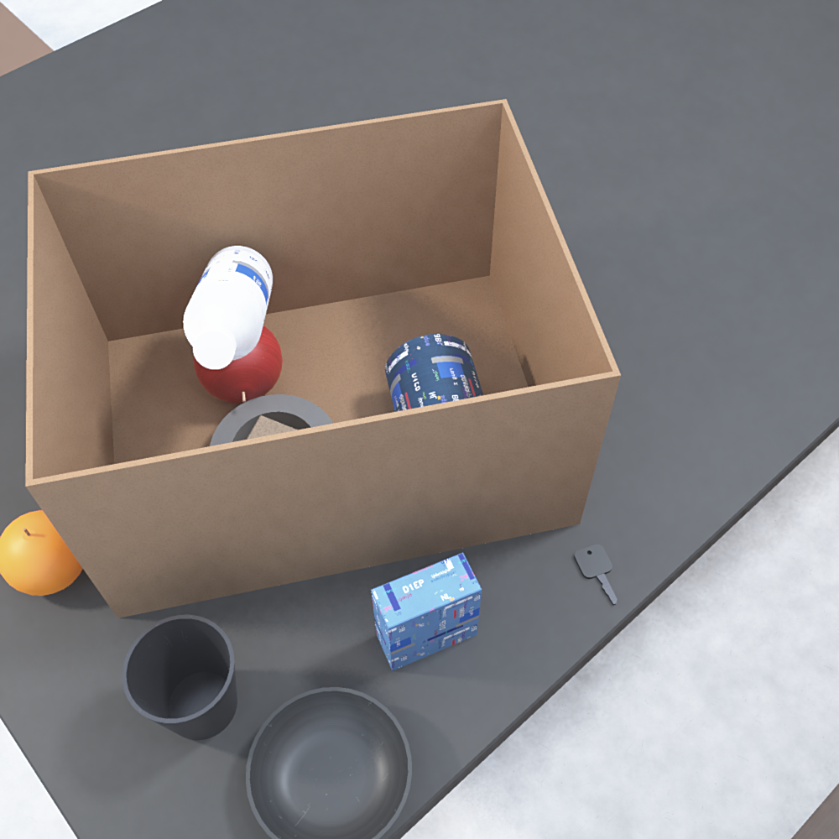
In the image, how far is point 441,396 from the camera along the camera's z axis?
82.4 centimetres

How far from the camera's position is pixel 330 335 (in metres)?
0.964

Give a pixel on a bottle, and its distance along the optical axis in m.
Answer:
(228, 306), 0.744 m

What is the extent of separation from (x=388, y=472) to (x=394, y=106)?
0.617 m

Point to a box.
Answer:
[427,611]

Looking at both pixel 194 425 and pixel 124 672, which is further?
pixel 194 425

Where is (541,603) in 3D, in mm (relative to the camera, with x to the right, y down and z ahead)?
(102, 153, 808)

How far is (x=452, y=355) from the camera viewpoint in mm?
853

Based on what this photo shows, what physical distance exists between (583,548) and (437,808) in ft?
2.628

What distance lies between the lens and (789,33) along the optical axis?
4.043 ft

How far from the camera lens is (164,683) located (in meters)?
0.751

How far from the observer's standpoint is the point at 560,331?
0.781 metres

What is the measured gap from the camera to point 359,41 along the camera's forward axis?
123.2 centimetres

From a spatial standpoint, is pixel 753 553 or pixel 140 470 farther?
pixel 753 553

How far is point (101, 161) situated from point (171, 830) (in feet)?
1.718

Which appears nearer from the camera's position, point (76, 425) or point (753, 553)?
point (76, 425)

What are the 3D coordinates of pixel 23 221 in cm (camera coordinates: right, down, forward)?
(-43.3, -21.6, 106.0)

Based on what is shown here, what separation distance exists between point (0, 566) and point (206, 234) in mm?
334

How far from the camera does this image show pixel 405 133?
83.0 cm
